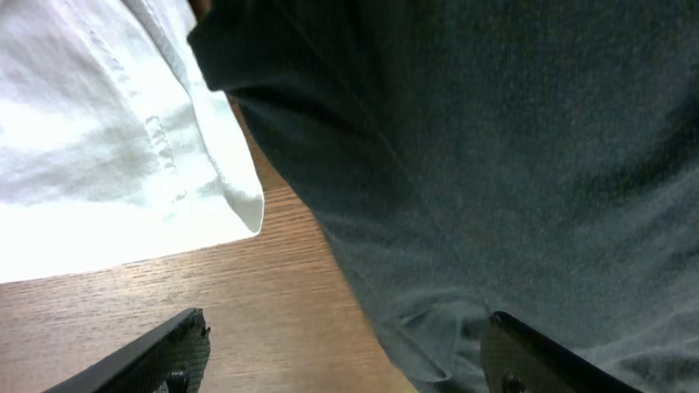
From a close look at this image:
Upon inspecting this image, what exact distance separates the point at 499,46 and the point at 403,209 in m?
0.055

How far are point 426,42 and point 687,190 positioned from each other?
0.084 m

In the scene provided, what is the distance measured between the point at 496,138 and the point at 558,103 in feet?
0.053

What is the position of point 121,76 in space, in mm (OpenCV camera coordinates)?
(-78, -41, 121)

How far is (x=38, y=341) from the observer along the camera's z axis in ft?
0.658

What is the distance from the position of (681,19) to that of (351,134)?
3.20 inches

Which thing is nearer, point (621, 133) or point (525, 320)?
point (621, 133)

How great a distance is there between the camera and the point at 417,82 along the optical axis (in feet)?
0.301

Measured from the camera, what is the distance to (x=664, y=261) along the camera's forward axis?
0.368 ft

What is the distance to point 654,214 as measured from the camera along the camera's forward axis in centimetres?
10.4

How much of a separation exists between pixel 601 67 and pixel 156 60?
130mm

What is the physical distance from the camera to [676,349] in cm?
18.0

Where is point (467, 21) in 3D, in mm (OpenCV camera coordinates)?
(26, -39, 80)

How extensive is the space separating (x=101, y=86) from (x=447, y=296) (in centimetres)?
15.2

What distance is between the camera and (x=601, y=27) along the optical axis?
0.081 m

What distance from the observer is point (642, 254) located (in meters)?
0.110

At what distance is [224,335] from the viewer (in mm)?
193

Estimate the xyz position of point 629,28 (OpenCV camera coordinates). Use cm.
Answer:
(6.3, -3.8, 8.2)

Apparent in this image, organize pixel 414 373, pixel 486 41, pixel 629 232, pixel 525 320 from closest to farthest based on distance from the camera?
pixel 486 41, pixel 629 232, pixel 525 320, pixel 414 373

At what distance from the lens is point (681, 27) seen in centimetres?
8.2

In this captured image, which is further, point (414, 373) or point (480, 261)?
point (414, 373)

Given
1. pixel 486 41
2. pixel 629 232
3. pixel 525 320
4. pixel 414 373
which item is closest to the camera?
pixel 486 41
